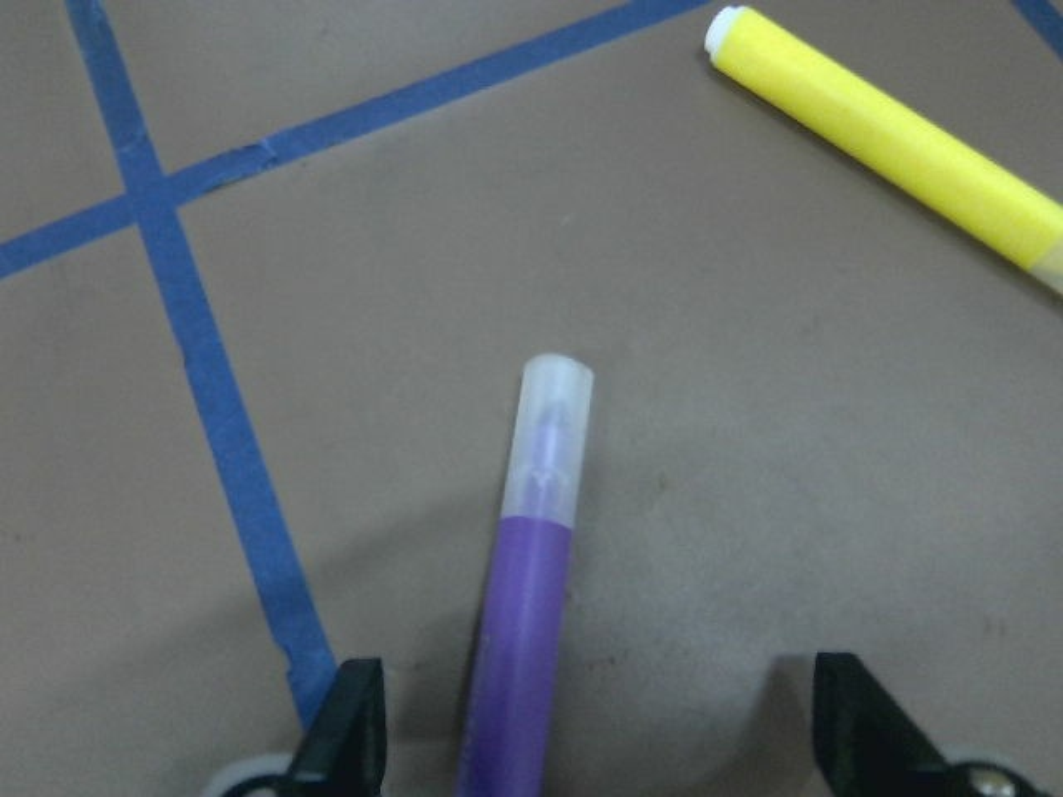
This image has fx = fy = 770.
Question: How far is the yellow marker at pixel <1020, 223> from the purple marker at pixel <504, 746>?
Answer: approx 160 mm

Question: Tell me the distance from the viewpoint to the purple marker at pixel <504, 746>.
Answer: Estimated at 142 mm.

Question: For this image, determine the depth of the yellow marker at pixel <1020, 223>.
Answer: 176 mm or so.

